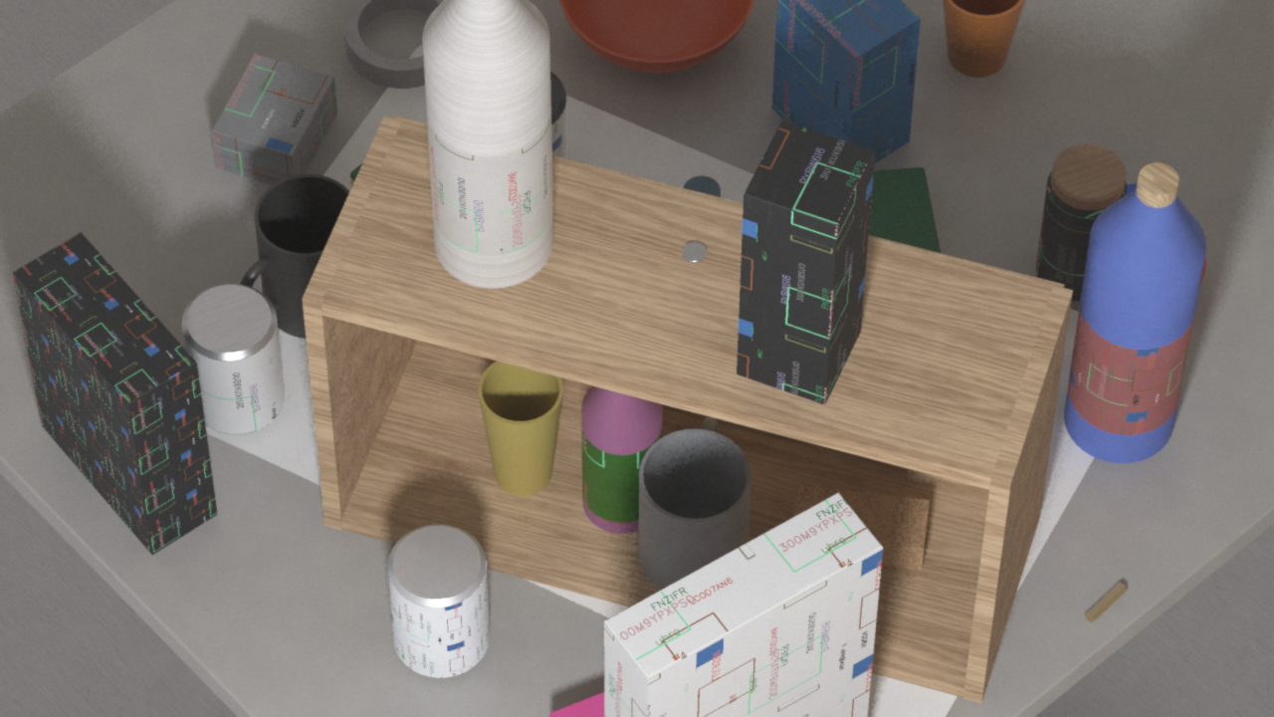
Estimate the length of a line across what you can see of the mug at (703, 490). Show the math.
Actual size ≈ 9.6 cm
Endpoints: (639, 526), (749, 465)
Size in the image = √((749 - 639)² + (526 - 465)²) = 126 px
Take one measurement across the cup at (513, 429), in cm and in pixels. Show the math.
Actual size ≈ 5.7 cm
Endpoints: (485, 425), (557, 435)
Size in the image = √((557 - 485)² + (435 - 425)²) = 73 px
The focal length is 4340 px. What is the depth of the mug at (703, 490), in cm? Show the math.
Distance from the camera = focal length × actual size / size in the image = 4340 × 9.6 / 126 = 330.7 cm
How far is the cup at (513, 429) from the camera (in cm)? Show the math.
Distance from the camera = focal length × actual size / size in the image = 4340 × 5.7 / 73 = 338.9 cm
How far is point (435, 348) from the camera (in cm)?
347.8
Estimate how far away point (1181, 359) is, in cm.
335.2
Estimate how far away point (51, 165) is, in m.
3.606
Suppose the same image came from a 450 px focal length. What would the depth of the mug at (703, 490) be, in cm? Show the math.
Distance from the camera = focal length × actual size / size in the image = 450 × 9.6 / 126 = 34.3 cm
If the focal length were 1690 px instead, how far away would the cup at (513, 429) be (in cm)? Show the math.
Distance from the camera = focal length × actual size / size in the image = 1690 × 5.7 / 73 = 132.0 cm
